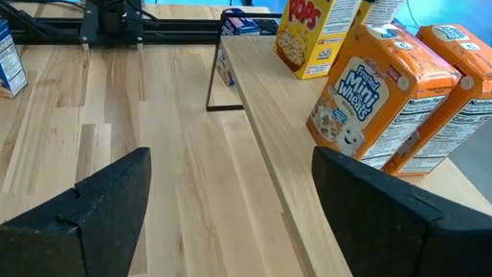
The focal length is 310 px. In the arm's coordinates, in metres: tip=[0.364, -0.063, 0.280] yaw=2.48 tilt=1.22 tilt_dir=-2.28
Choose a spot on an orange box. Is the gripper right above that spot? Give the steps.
Orange box: at (478, 97)
Going straight down, the gripper lands: below the picture
Gap right in the picture: about 0.188 m
Gap up in the picture: about 0.099 m
Picture right, in the arm's axes = (cos(yaw), sin(yaw)) = (cos(2.48), sin(2.48)) = (-0.789, 0.614)
Picture up, in the arm's axes = (-sin(yaw), cos(yaw)) = (-0.614, -0.789)
Move = gap right * picture right + gap up * picture up = 0.188 * (-0.789, 0.614) + 0.099 * (-0.614, -0.789) = (-0.209, 0.037) m
New position = tip + move = (0.364, -0.063) + (-0.209, 0.037) = (0.155, -0.026) m
Length of the move = sqrt((-0.209)^2 + 0.037^2) = 0.212 m
Lined up (within 0.02 m)? 0.212 >= 0.02, so no
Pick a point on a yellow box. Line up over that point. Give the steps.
Yellow box: at (320, 11)
Going straight down, the gripper lands: below the picture
Gap right in the picture: about 0.118 m
Gap up in the picture: about 0.248 m
Picture right, in the arm's axes = (cos(yaw), sin(yaw)) = (cos(2.48), sin(2.48)) = (-0.789, 0.614)
Picture up, in the arm's axes = (-sin(yaw), cos(yaw)) = (-0.614, -0.789)
Move = gap right * picture right + gap up * picture up = 0.118 * (-0.789, 0.614) + 0.248 * (-0.614, -0.789) = (-0.245, -0.123) m
New position = tip + move = (0.364, -0.063) + (-0.245, -0.123) = (0.119, -0.186) m
Length of the move = sqrt((-0.245)^2 + (-0.123)^2) = 0.274 m
Already lined up (within 0.02 m)? 0.274 >= 0.02, so no
